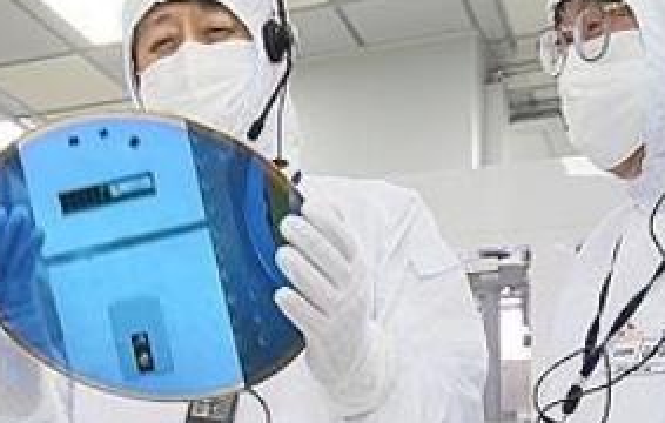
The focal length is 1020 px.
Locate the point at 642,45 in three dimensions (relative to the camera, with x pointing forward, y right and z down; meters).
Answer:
(1.41, 0.39, -0.21)

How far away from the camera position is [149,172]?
3.19 ft

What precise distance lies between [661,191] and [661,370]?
0.28m

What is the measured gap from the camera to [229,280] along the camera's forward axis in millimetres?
1052

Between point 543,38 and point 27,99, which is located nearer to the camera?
point 543,38

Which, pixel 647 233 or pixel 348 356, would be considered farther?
pixel 647 233

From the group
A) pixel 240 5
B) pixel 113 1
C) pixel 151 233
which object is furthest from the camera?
pixel 113 1

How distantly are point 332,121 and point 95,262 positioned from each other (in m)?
4.28

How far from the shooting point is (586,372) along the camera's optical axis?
1.34 m

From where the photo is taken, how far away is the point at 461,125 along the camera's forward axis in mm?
5060

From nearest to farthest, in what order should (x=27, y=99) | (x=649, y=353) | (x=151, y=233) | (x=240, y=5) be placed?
(x=151, y=233), (x=649, y=353), (x=240, y=5), (x=27, y=99)

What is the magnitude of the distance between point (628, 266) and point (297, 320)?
1.77 ft

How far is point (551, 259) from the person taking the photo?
3497 millimetres

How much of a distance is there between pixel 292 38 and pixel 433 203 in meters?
2.18

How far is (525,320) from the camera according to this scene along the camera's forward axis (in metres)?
3.48

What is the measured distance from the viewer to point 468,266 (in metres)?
3.60

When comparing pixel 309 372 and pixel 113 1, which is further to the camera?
pixel 113 1

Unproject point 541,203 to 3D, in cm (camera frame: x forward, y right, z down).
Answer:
(359, 69, -2)

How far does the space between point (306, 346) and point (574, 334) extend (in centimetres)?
49

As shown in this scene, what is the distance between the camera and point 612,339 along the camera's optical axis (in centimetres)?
133

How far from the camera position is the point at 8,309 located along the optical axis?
1.07 metres

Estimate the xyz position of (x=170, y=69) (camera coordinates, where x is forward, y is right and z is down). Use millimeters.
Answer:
(1449, -231, -202)

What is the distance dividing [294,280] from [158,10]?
66 centimetres
